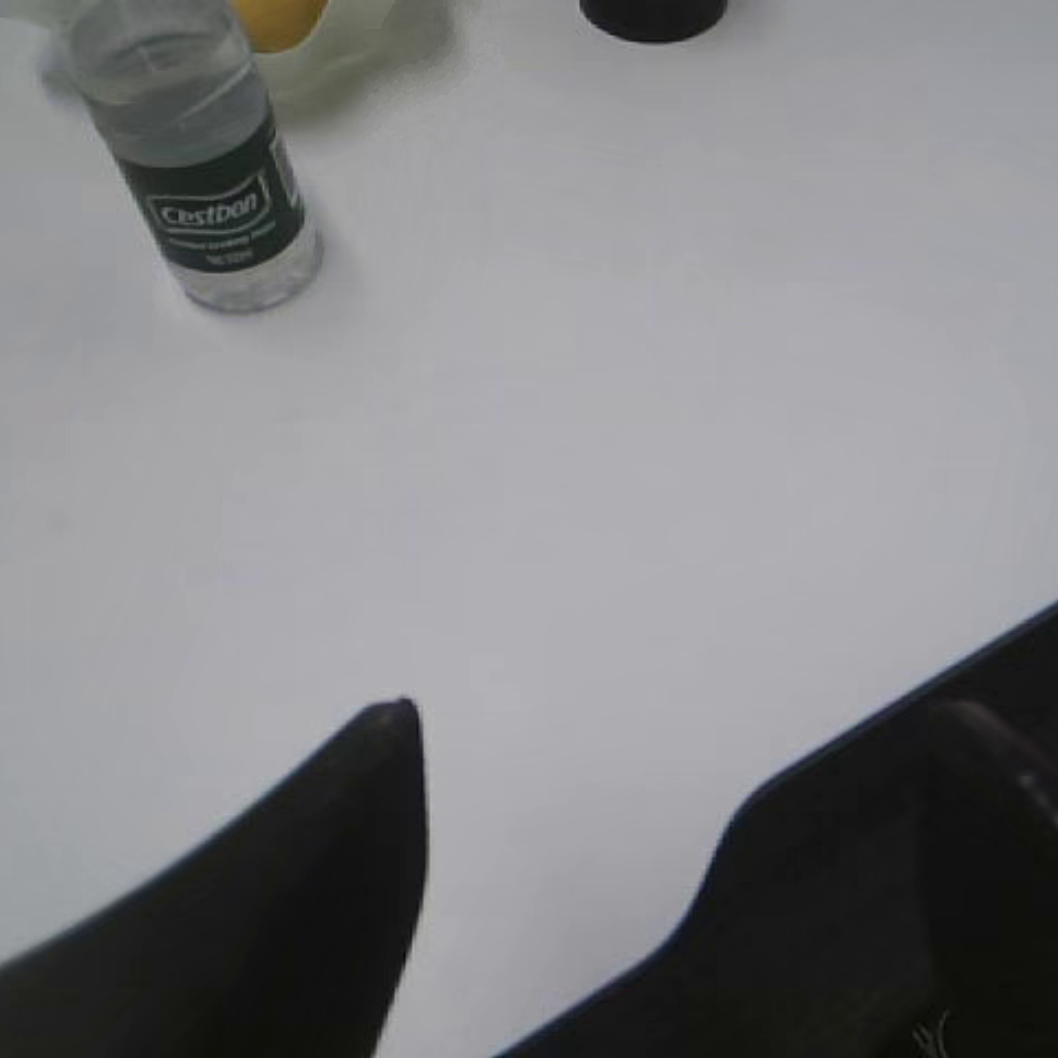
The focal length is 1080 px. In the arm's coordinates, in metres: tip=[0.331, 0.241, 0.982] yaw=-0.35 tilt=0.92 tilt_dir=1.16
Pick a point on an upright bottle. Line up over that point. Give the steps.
Upright bottle: at (201, 166)
Spot straight below the gripper: (591, 1015)
Offset right in the image: about -0.144 m
Offset up in the image: about 0.252 m
Image right, in the arm's axes = (cos(yaw), sin(yaw)) = (cos(-0.35), sin(-0.35)) = (0.939, -0.343)
Image up, in the arm's axes = (-sin(yaw), cos(yaw)) = (0.343, 0.939)
Move = offset right * image right + offset up * image up = -0.144 * (0.939, -0.343) + 0.252 * (0.343, 0.939) = (-0.049, 0.286) m
New position = tip + move = (0.331, 0.241) + (-0.049, 0.286) = (0.282, 0.527) m
Length of the move = sqrt((-0.049)^2 + 0.286^2) = 0.290 m
Already lined up (within 0.02 m)? 0.290 >= 0.02, so no
